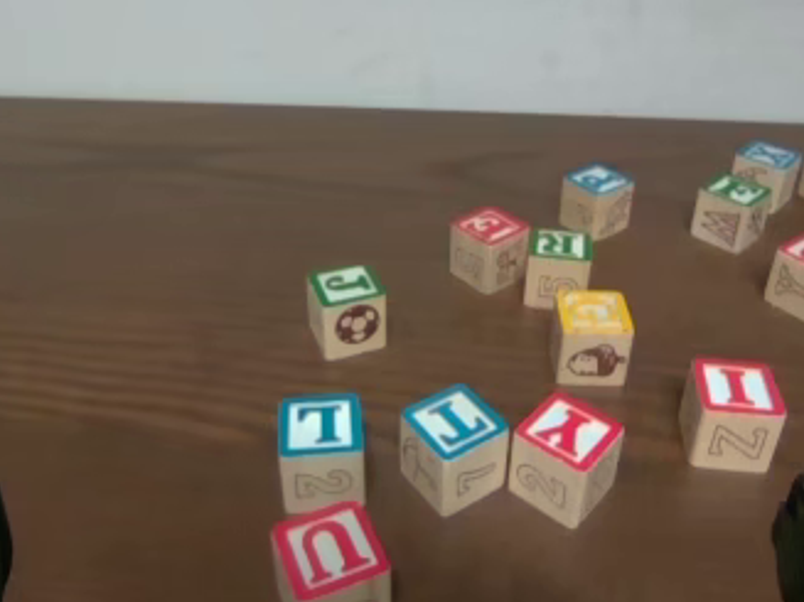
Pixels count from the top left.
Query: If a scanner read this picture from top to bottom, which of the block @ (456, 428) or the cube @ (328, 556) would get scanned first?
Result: the block
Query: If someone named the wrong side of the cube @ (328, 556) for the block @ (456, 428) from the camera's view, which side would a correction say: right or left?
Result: right
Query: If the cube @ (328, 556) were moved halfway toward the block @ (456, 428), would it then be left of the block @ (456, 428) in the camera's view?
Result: yes
